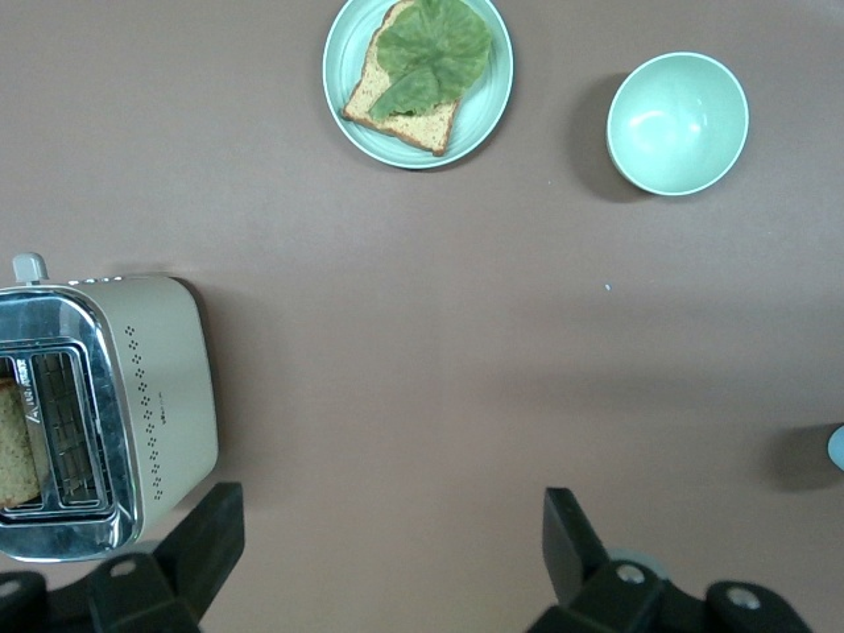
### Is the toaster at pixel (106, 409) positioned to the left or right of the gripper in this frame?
Left.

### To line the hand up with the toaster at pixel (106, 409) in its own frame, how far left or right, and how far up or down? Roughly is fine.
27 centimeters to the left / 4 centimeters down.

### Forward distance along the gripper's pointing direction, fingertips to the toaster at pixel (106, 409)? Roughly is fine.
Approx. 27 centimeters.

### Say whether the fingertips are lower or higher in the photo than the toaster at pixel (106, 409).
Lower.

